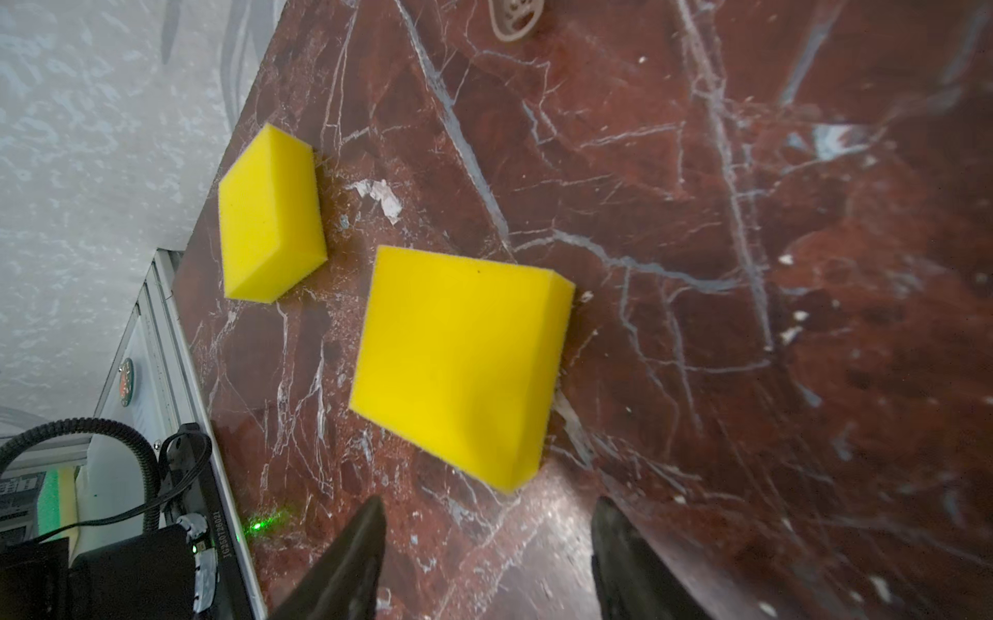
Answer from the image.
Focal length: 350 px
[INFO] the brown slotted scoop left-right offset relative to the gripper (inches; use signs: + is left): -0.6
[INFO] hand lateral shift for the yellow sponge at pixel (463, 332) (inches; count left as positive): 0.2
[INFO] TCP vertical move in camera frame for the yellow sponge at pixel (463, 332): up
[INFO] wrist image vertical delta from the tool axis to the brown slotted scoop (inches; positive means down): -4.7
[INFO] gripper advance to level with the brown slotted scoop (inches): 4.3
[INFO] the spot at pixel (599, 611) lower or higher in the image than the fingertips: lower
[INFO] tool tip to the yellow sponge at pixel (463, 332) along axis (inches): 2.0
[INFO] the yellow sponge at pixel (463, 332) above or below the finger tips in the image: above
